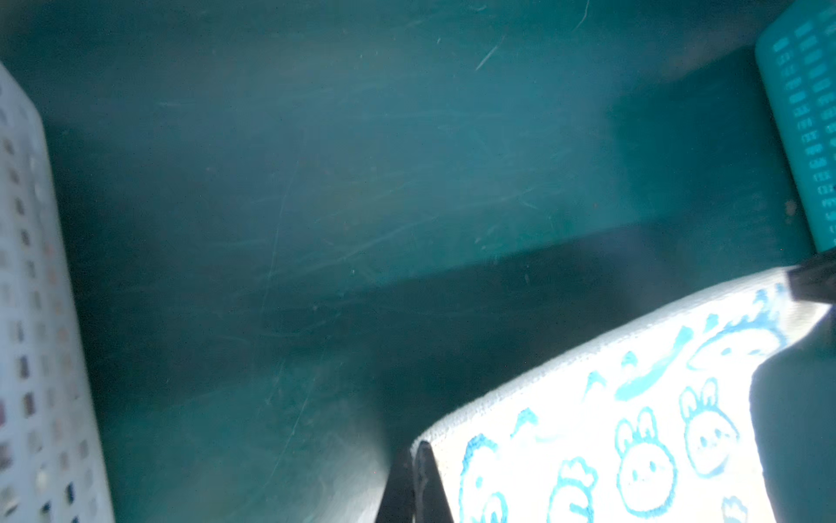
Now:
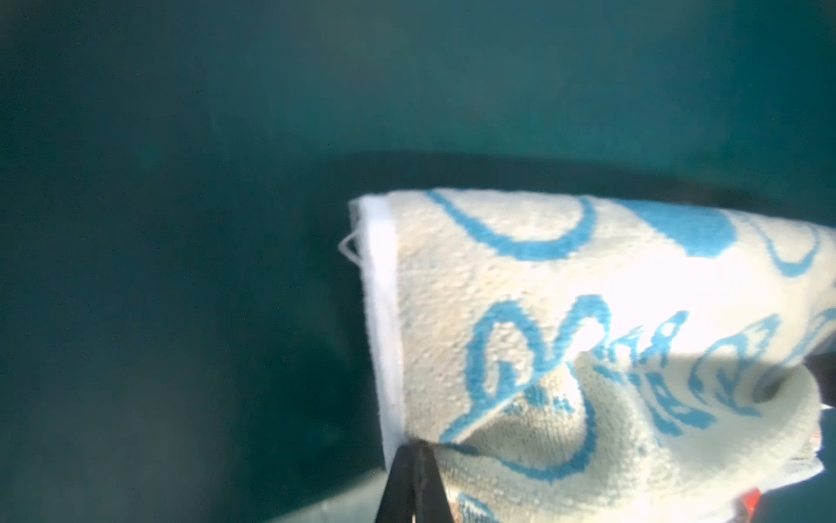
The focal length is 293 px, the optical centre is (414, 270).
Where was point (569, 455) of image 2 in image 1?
out of view
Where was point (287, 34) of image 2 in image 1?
[366, 426]
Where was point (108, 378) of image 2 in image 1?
out of view
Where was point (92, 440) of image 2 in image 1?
out of view
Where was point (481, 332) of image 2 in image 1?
out of view
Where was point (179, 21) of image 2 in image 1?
[321, 441]
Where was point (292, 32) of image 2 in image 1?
[368, 424]
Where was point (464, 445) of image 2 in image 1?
out of view
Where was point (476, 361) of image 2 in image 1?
out of view
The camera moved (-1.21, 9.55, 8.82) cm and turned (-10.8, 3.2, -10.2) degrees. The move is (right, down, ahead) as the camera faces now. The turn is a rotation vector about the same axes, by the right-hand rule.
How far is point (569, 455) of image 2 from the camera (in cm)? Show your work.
Same point in image 1: out of view, so can't triangulate
Depth ≈ 9.4 cm
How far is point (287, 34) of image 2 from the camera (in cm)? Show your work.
Same point in image 1: (366, 426)
Lens distortion: small, but non-square pixels can throw off triangulation
Depth ≈ 7.3 cm
